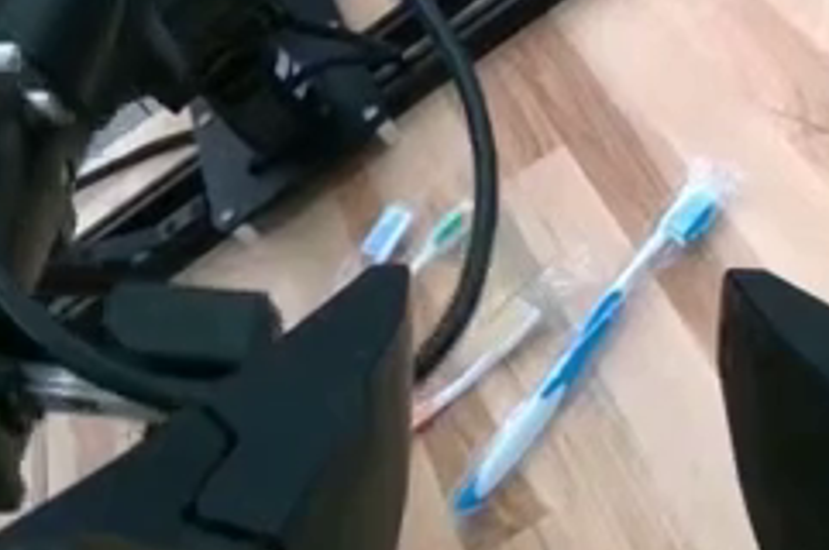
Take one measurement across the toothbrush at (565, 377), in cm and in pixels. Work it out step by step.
Actual span ≈ 18.5 cm
Endpoints: (460, 513), (713, 187)
Apparent span = √((713 − 460)² + (513 − 187)²) = 413 px
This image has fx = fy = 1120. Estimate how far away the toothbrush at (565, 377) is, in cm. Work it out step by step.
Distance = focal length × actual span ÷ apparent span = 1120 × 18.5 ÷ 413 = 50.2 cm
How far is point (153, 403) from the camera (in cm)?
21.1
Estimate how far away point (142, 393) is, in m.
0.211
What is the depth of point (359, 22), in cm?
76.8
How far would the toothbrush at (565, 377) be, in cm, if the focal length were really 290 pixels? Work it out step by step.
Distance = focal length × actual span ÷ apparent span = 290 × 18.5 ÷ 413 = 13.0 cm
